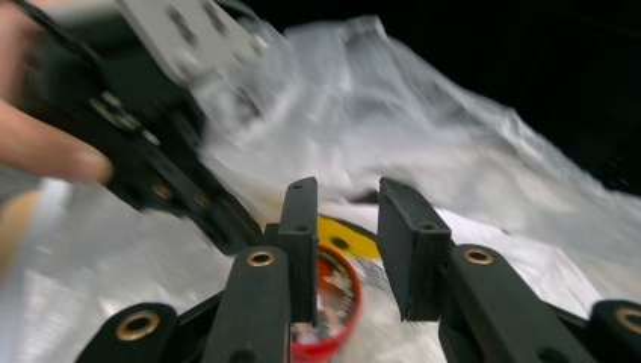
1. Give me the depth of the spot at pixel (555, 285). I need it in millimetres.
Depth: 265 millimetres.
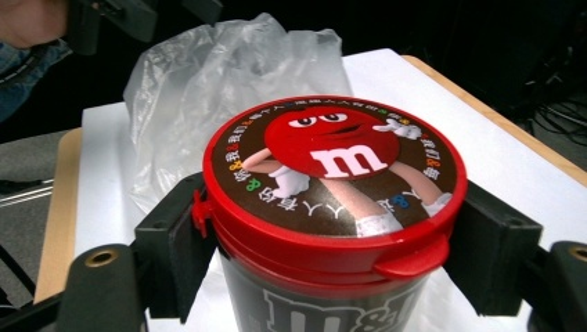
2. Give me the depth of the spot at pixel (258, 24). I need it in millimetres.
Depth: 289 millimetres.
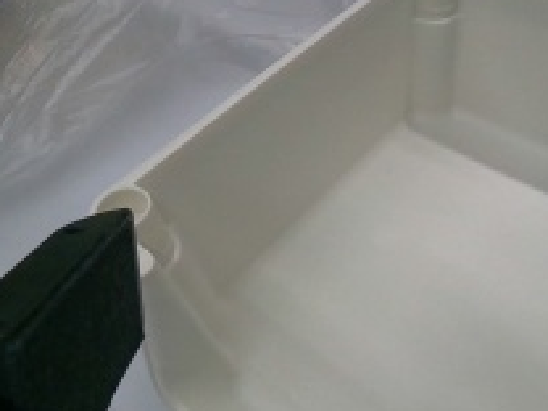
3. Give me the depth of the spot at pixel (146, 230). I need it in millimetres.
Depth: 177 millimetres.
